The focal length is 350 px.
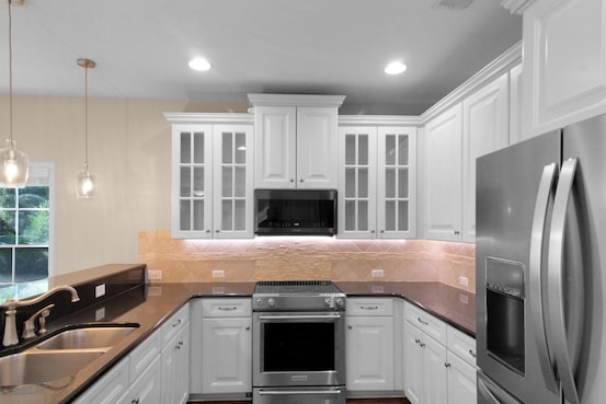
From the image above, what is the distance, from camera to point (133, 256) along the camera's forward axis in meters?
3.32

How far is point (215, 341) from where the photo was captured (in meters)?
2.75

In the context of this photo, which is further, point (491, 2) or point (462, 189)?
point (462, 189)

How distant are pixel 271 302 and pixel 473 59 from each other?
7.63 feet

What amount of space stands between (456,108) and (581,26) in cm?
136

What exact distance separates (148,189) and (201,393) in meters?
1.86

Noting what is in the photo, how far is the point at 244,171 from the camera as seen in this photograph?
310cm

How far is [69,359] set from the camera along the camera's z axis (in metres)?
1.62

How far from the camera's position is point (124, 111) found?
130 inches

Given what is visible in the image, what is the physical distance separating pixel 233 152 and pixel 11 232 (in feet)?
7.61

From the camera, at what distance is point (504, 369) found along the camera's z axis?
1306 millimetres

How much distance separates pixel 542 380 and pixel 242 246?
2590 mm

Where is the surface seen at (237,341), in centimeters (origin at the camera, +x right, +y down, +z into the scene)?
(-52, 110, 276)

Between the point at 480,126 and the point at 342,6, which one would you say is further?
the point at 480,126

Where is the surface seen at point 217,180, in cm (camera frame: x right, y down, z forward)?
(-76, -19, 306)

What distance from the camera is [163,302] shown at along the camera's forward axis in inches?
96.7

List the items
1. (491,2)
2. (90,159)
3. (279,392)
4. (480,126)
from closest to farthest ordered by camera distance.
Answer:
(491,2) < (480,126) < (279,392) < (90,159)

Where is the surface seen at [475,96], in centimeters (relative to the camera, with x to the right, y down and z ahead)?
(108, -67, 226)

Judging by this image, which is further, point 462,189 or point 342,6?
point 462,189

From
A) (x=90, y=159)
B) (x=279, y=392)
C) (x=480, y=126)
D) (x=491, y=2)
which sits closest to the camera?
(x=491, y=2)

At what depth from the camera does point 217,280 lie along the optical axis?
131 inches

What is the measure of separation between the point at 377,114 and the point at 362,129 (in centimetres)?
52

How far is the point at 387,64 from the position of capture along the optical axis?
103 inches
